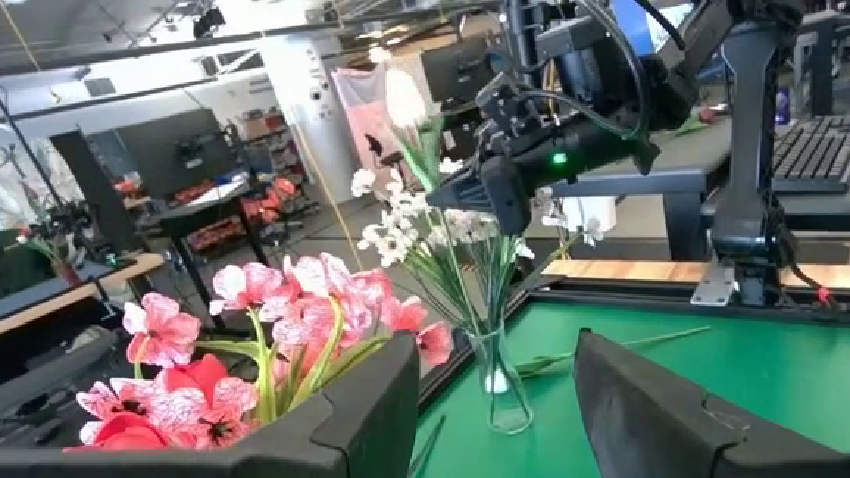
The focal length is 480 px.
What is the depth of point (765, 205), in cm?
60.6
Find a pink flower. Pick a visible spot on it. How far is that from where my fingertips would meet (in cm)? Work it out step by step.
Where the fingertips would meet: pixel (499, 352), depth ≈ 11.0 cm
Pink flower: pixel (165, 328), depth ≈ 22.9 cm
Forward = object depth - fingertip depth = 22.9 - 11.0 = 11.9 cm
Right of the fingertips ≈ -15.0 cm
Down from the fingertips ≈ 1.0 cm
Distance = √(forward² + right² + down²) = √(11.9² + (-15.0)² + 1.0²) = 19.2 cm
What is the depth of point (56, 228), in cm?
260.7
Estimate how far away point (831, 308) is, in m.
0.608
